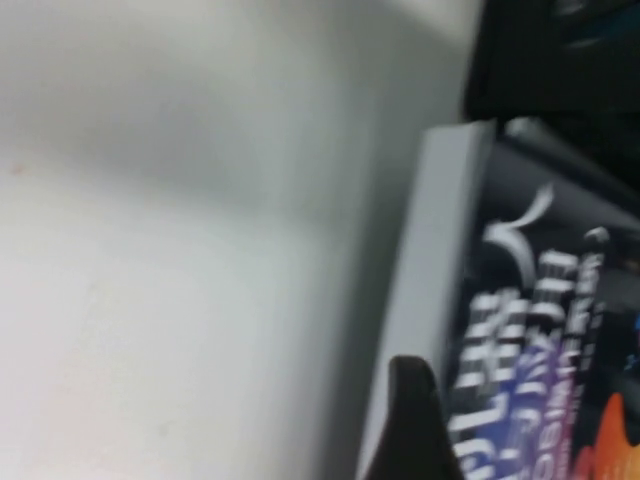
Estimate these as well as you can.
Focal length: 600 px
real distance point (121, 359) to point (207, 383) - 0.030 m
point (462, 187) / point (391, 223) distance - 0.053 m
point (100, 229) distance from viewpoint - 0.152 m
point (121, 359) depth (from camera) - 0.158 m
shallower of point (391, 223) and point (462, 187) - Point (462, 187)
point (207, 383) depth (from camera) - 0.178 m
